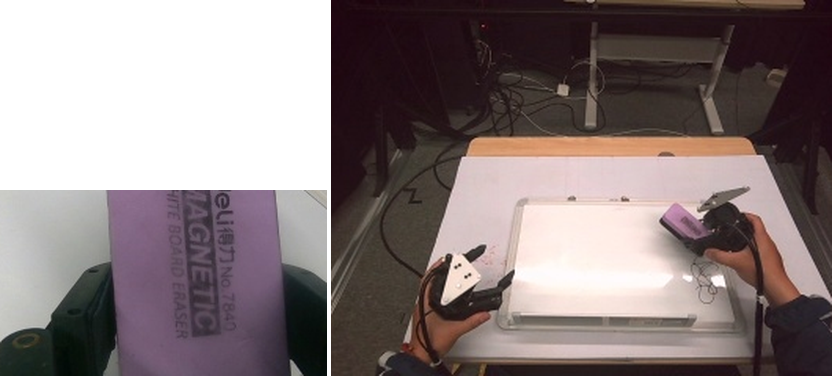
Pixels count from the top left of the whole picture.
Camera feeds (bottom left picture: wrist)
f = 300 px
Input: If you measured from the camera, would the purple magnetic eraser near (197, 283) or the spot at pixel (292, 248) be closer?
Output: the purple magnetic eraser near (197, 283)
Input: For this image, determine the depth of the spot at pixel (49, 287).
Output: ~14.7 cm
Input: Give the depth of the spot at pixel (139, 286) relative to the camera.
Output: ~7.5 cm
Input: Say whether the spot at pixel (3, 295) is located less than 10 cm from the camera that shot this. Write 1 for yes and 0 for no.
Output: 0
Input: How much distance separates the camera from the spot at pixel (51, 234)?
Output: ~15.4 cm
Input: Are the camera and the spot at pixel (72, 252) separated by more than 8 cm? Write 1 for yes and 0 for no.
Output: 1
